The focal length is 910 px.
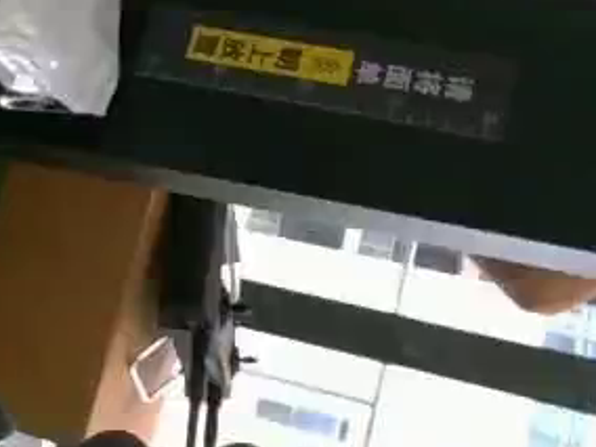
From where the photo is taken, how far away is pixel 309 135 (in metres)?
0.490

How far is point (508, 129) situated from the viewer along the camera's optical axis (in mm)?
485

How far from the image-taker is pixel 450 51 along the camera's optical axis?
498 millimetres

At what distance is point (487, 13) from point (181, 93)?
16.6cm

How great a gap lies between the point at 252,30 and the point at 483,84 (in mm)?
124

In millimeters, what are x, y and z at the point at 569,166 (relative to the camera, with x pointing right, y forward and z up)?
(129, 479, 28)

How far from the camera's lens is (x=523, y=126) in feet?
1.592

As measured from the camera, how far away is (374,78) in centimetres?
49.6

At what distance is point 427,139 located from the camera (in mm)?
487

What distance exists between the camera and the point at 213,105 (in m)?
0.496

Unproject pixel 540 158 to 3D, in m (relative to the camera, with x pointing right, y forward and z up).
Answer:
(0.116, 0.481, 0.032)

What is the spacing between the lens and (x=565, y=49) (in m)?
0.496

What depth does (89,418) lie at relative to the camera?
22.64 inches

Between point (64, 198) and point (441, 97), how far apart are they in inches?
10.17

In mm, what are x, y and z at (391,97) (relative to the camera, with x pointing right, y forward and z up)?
(46, 492, 66)
